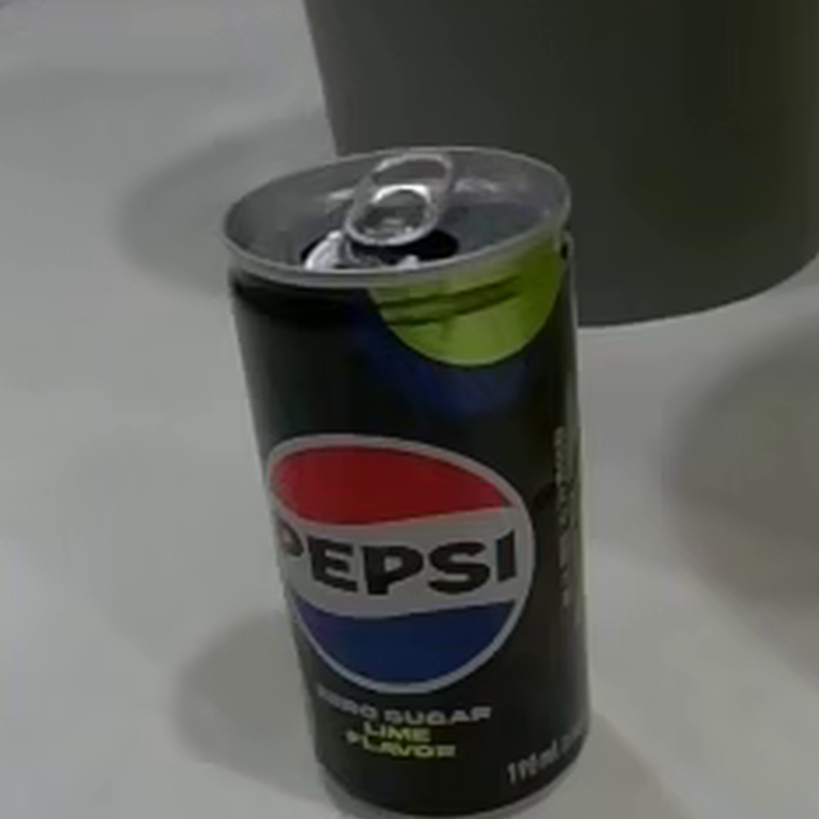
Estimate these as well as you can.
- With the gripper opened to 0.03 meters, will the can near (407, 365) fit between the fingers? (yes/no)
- no
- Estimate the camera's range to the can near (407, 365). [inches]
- approx. 7.5 inches
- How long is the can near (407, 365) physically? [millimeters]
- approx. 110 millimeters
